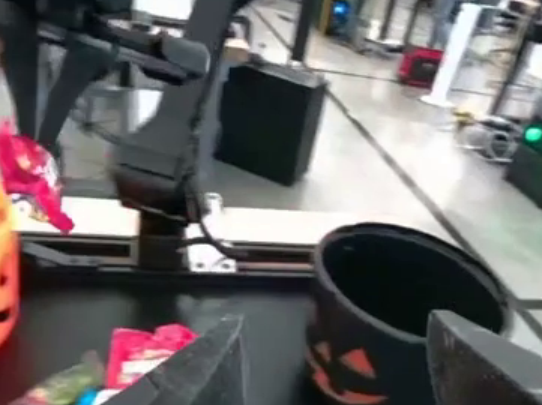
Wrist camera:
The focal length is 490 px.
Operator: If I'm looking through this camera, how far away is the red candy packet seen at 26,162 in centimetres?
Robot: 28.6 centimeters
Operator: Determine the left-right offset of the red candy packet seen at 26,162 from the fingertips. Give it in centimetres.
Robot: 16.3 centimeters left
